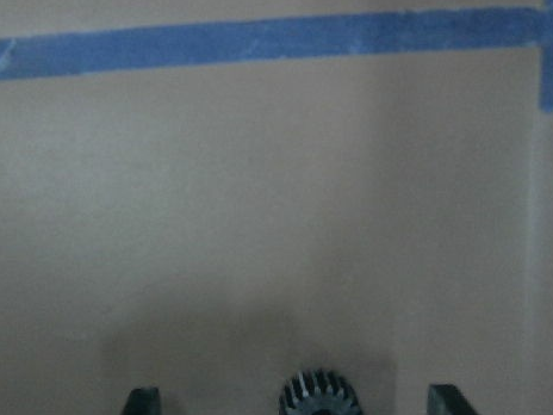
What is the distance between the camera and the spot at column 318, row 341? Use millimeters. Around 154 mm.
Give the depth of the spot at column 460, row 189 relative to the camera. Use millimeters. Its depth is about 150 mm.
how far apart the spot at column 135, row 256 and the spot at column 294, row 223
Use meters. Approximately 0.043 m.
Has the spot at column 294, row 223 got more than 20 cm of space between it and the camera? No
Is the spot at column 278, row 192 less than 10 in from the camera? Yes
